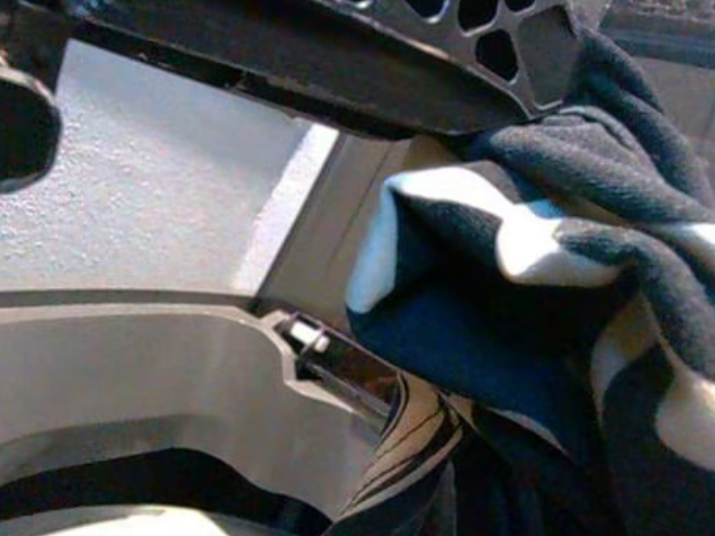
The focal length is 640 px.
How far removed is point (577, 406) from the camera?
0.079 metres

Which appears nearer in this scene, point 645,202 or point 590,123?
point 645,202

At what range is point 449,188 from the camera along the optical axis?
70mm

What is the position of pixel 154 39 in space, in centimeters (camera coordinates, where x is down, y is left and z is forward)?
(-2.3, 2.0, 6.1)

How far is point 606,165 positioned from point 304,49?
0.119 ft

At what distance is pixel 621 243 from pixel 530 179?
0.015m

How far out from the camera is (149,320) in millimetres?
363

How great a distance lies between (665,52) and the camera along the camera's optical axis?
0.322 m

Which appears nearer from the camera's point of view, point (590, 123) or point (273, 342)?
point (590, 123)

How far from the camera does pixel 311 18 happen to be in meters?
0.061

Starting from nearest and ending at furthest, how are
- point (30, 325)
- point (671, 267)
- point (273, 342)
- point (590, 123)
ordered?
point (671, 267)
point (590, 123)
point (30, 325)
point (273, 342)

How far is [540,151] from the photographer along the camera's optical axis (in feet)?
0.244

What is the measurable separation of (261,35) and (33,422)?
0.317m

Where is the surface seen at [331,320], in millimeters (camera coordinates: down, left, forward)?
(32, 16, 392)

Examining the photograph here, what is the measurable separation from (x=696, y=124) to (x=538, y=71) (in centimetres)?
27.6

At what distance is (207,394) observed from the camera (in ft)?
1.286

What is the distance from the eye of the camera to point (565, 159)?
7.3 centimetres

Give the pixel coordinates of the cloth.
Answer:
(569,334)
